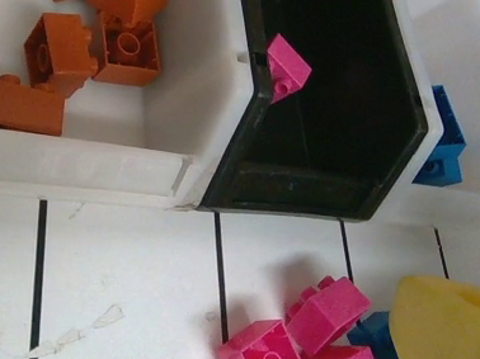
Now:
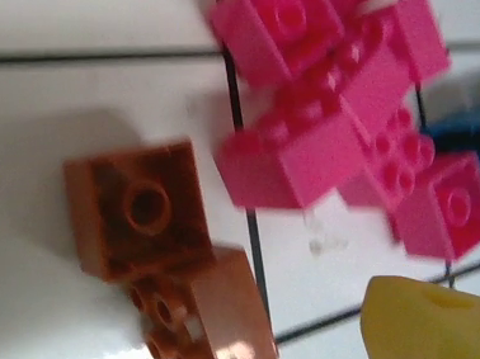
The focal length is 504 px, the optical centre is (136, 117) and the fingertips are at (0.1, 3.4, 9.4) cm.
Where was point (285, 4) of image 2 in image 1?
[268, 358]
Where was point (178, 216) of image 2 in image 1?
out of view
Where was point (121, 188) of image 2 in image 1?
out of view
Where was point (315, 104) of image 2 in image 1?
out of view
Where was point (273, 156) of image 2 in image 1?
out of view
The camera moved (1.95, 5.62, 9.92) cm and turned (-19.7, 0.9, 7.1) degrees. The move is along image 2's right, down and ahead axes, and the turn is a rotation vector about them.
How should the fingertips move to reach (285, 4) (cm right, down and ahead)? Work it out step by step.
Match in image 1: (268, 358)
Lens distortion: small
Corrected for the turn = (268, 358) rotated by (19.7, -0.9, -7.1) degrees = (264, 153)
Disparity in y = 153 - 4 = 149 px
Pixels from centre = 153 - 117 = 36 px
Depth = (focal length · move down - pixels from centre · move ahead) / disparity = (504 · 5.62 - 36 · 9.92) / 149 = (2832.48 - 357.12) / 149 = 2475.36 / 149 = 16.6 cm
Right of the camera = (x - centre x) · depth / focal length = (285 - 136) · 16.6 / 504 = 4.9 cm
Down from the camera = (y - centre y) · depth / focal length = (4 - 117) · 16.6 / 504 = -3.7 cm
Offset = (right, down, depth) - fingertips = (4.9, -3.7, 16.6) - (0.1, 3.4, 9.4) = (4.8, -7.1, 7.2) cm
If I closed now, would that point be between the fingertips? no
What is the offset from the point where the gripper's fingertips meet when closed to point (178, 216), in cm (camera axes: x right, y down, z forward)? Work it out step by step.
Match in image 1: out of view, so can't triangulate
Depth ≈ 14.2 cm
Right of the camera = (x - centre x) · depth / focal length = (178 - 136) · 14.2 / 504 = 1.2 cm
Down from the camera = (y - centre y) · depth / focal length = (216 - 117) · 14.2 / 504 = 2.8 cm
Offset = (right, down, depth) - fingertips = (1.2, 2.8, 14.2) - (0.1, 3.4, 9.4) = (1.1, -0.6, 4.8) cm
If I closed now, would that point be between the fingertips? no
